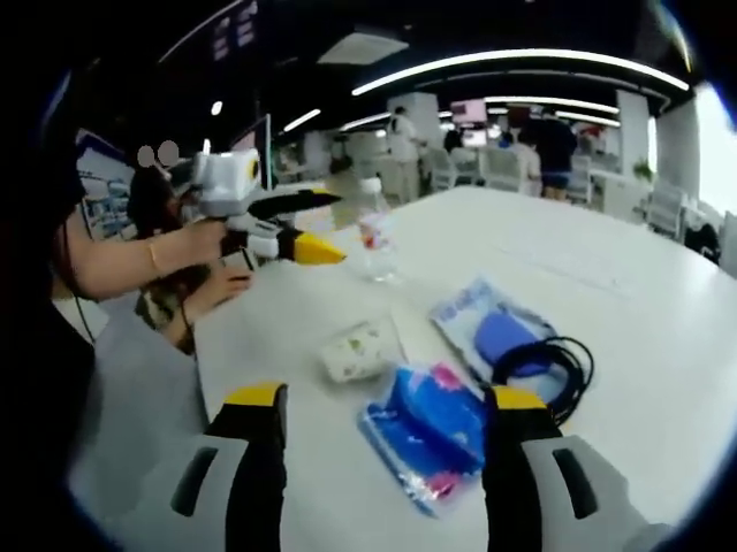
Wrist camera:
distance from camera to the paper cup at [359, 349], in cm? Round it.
23
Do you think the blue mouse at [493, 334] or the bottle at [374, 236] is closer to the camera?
blue mouse
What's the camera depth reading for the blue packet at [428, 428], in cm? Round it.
18
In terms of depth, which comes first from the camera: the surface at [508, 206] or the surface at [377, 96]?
surface at [508, 206]
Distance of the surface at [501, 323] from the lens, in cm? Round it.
28
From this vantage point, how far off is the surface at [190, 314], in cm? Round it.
41
